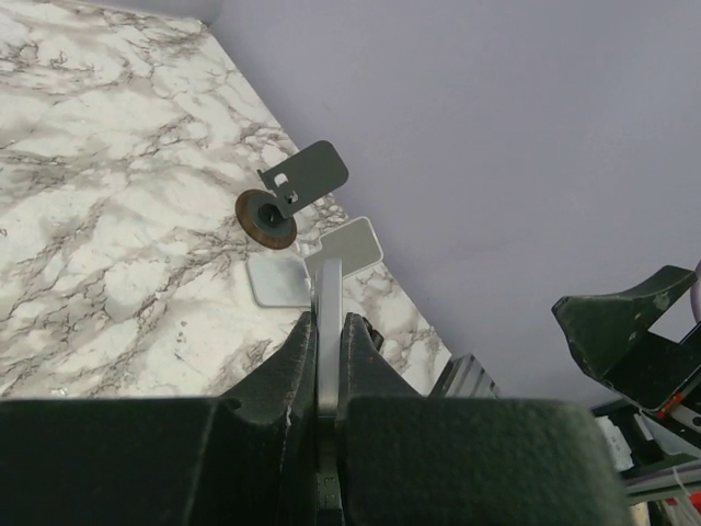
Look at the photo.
Give an estimate of the distance between the spot at pixel (657,349) and the spot at pixel (187,374). Give it in meters. Answer in JSON. -> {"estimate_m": 0.381}
Distance, the spot at pixel (464,219) to the spot at pixel (37,409) (meters)? Answer in JSON. -> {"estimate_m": 0.680}
Find the real distance, not the image one, between the spot at pixel (333,141) and the spot at pixel (644,375). Give it in meters. Answer in JSON. -> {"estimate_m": 0.585}
depth check: the spot at pixel (187,374) vs the spot at pixel (333,141), which is farther
Answer in JSON. -> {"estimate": "spot at pixel (333,141)"}
